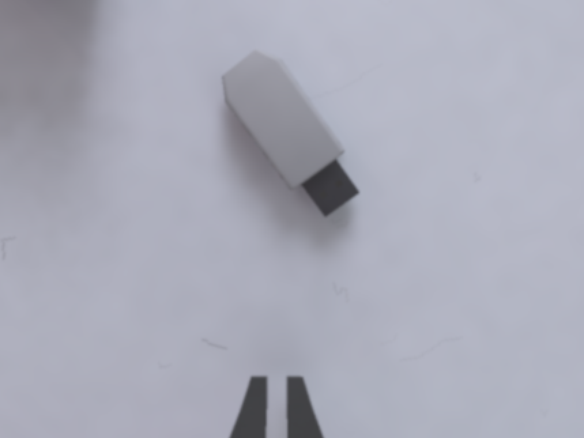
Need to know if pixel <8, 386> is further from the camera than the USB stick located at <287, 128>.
yes
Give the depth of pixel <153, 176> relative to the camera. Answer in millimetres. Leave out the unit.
132
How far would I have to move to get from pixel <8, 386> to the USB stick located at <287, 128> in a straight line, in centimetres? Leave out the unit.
12.5
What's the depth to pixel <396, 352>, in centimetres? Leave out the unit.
14.2
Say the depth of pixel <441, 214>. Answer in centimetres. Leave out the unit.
13.4
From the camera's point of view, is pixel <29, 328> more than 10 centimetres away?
yes
